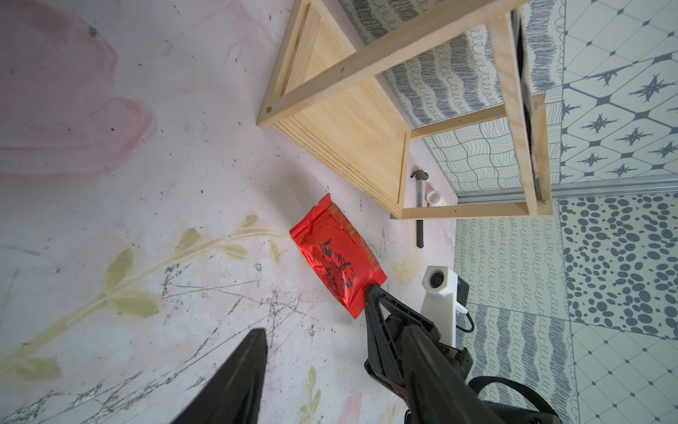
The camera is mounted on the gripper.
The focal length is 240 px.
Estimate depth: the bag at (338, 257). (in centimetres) 22.2cm
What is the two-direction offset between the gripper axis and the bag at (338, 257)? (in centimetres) right 0.4cm, down 5.1cm
